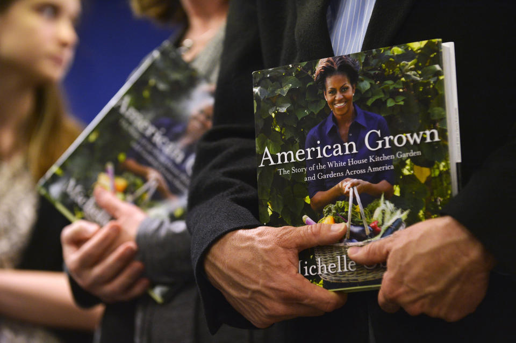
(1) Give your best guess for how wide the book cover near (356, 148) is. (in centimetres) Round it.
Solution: 23
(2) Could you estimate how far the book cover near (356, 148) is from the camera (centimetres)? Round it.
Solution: 88
